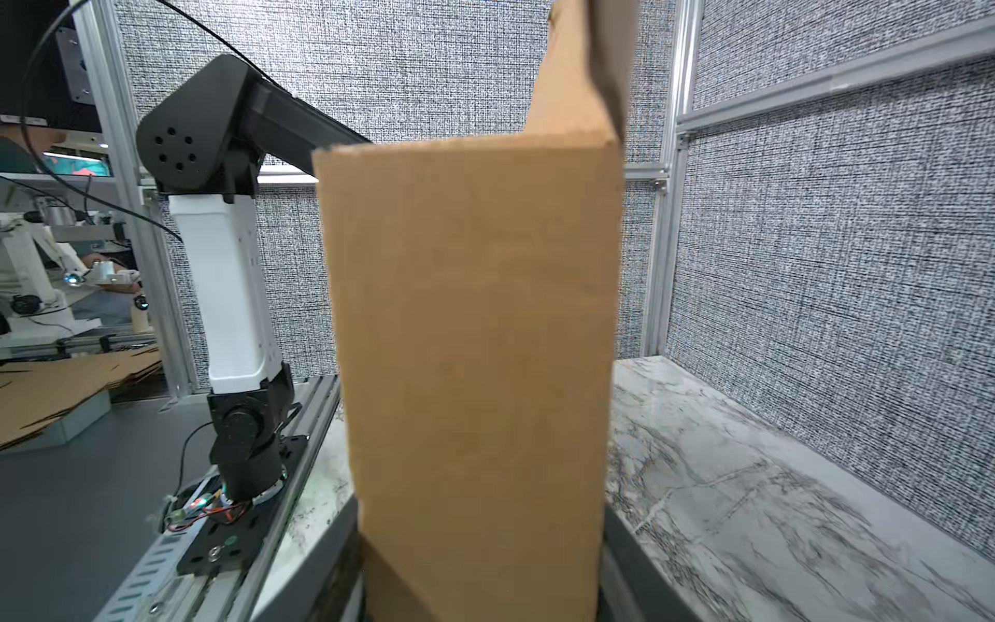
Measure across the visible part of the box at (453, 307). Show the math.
Actual span: about 5.2 cm
Opposite edges: (331, 299), (616, 318)
Span in the image = sqrt((616 - 331)^2 + (318 - 299)^2) = 286 px
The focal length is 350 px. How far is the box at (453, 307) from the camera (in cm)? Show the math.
Depth = focal length * actual span / span in the image = 350 * 5.2 / 286 = 6.4 cm
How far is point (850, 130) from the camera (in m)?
0.47
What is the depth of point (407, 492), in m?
0.07
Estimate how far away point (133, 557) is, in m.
0.36
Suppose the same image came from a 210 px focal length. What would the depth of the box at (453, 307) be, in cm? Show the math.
Depth = focal length * actual span / span in the image = 210 * 5.2 / 286 = 3.8 cm
